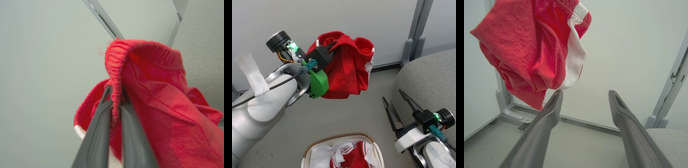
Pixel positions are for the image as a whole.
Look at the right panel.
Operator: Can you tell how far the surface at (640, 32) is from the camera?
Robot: 525 mm
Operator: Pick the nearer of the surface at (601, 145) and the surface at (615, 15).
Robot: the surface at (615, 15)
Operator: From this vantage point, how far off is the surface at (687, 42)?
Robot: 493 mm
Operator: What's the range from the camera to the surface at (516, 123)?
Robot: 809 mm
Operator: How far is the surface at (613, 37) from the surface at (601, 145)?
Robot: 646 mm
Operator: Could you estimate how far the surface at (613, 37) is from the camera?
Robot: 562 mm
